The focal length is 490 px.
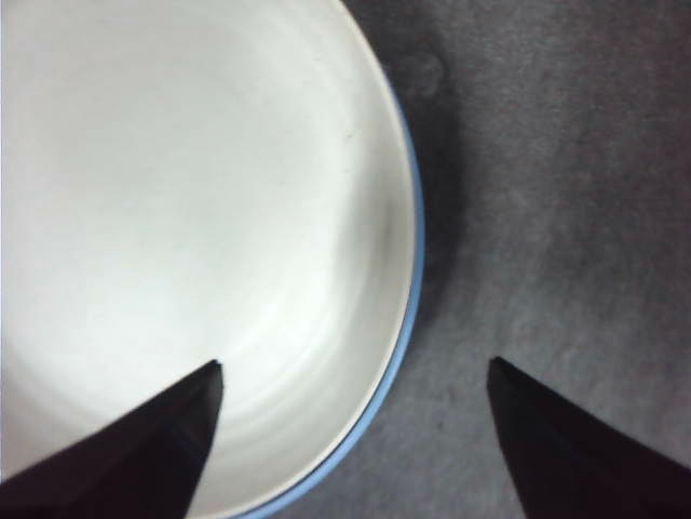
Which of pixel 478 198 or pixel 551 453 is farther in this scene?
pixel 478 198

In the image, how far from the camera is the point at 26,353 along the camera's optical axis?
0.202m

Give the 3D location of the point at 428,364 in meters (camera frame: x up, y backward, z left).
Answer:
(-0.037, -0.168, -0.026)

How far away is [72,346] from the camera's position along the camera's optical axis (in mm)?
202

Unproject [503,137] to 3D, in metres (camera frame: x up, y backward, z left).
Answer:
(0.039, -0.159, -0.049)

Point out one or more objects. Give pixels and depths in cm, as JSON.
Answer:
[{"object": "blue plate", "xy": [410, 260], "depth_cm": 14.4}, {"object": "bare desk", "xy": [561, 183], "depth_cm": 15.6}, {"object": "white plate", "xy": [183, 215], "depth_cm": 18.8}]

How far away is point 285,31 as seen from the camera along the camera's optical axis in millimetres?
175

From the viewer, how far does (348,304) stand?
0.568 feet

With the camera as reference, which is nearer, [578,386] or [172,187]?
[578,386]

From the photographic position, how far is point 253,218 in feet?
0.595

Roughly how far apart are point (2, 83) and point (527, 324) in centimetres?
21.8

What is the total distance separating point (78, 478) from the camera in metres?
0.073

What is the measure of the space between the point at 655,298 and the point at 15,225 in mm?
240

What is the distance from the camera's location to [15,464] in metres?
0.185

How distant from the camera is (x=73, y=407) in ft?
0.661

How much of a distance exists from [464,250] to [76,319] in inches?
6.23

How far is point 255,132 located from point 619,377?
5.84 inches

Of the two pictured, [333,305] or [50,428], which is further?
[50,428]
